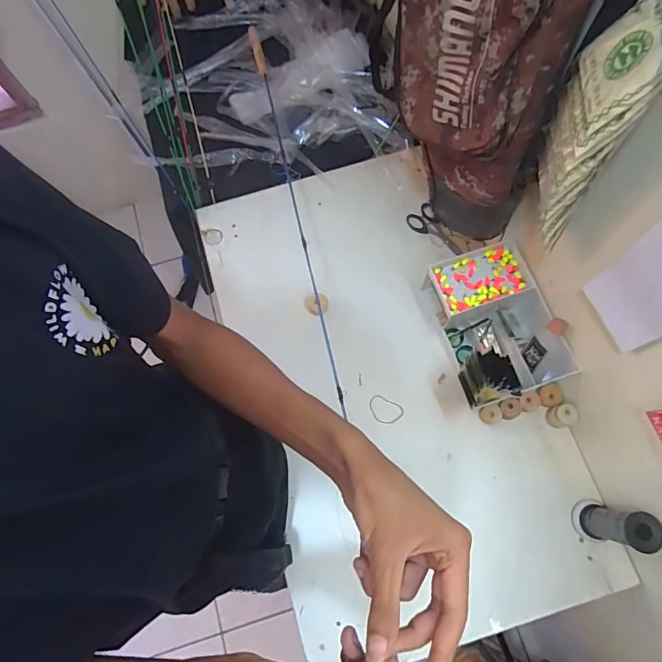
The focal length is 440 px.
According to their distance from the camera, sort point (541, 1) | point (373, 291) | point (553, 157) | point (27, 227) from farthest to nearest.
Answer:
1. point (373, 291)
2. point (553, 157)
3. point (541, 1)
4. point (27, 227)

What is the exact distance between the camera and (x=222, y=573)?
487 mm

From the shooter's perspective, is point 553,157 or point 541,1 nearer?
point 541,1

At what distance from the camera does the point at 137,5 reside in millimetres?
965

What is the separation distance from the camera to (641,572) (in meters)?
0.632

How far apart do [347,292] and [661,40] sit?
526mm

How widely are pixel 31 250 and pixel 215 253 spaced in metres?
0.555

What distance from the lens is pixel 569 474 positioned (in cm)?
68.3

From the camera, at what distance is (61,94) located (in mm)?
1127

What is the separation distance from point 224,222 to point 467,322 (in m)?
0.478

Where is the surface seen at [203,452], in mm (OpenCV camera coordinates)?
(-123, 118, 428)

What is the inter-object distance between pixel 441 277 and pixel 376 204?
226mm

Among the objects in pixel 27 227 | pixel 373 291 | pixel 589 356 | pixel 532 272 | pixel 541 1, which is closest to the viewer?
pixel 27 227

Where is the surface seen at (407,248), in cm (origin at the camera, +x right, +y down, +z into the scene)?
(14.0, -15.2, 81.0)

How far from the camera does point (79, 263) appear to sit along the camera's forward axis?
0.307m

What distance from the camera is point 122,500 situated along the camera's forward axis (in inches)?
12.01

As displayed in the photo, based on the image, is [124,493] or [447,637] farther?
[124,493]

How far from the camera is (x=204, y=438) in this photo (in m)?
0.433

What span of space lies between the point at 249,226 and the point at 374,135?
28.7 cm

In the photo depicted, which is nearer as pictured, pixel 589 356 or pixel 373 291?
pixel 589 356

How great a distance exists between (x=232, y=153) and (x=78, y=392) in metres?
0.674

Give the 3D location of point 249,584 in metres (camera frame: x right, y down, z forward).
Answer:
(-0.117, 0.363, 0.631)

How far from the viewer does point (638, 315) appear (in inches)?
19.16
